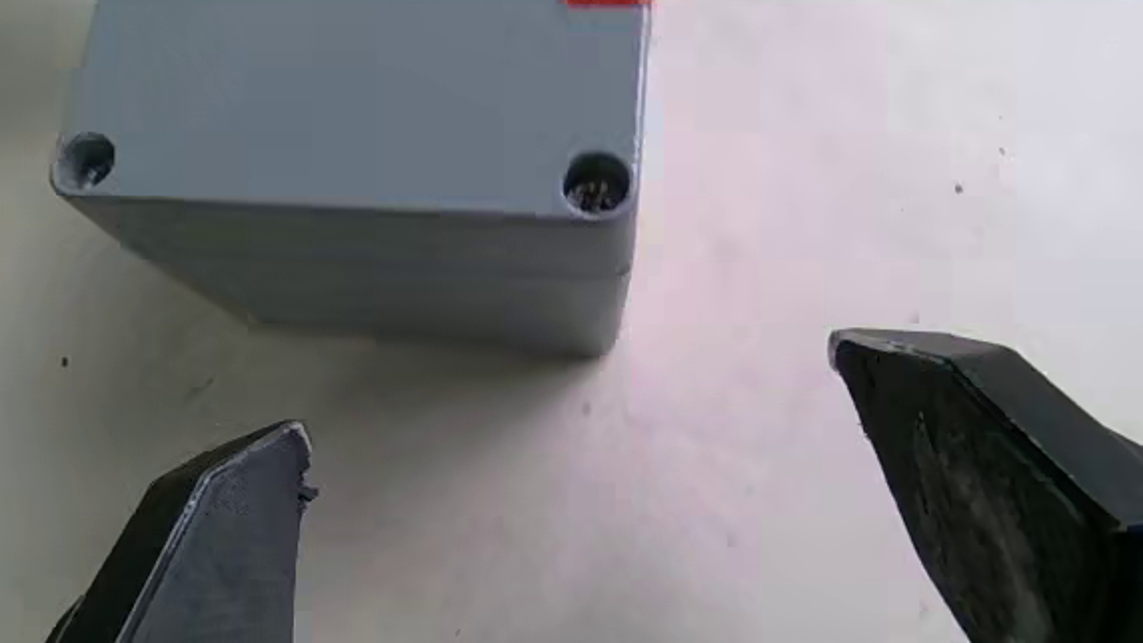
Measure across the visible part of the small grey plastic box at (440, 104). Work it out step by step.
Physical span ≈ 6.8 cm
Endpoints: (74, 81), (640, 117)
Span in pixels = √((640 - 74)² + (117 - 81)²) = 567 px
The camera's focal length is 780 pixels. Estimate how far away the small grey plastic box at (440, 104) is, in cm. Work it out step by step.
Depth = focal length × physical span / span in pixels = 780 × 6.8 / 567 = 9.4 cm
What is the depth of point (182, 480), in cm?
7.9
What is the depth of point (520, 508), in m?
0.131
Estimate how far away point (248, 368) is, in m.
0.138
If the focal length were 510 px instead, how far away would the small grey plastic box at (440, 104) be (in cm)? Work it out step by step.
Depth = focal length × physical span / span in pixels = 510 × 6.8 / 567 = 6.1 cm
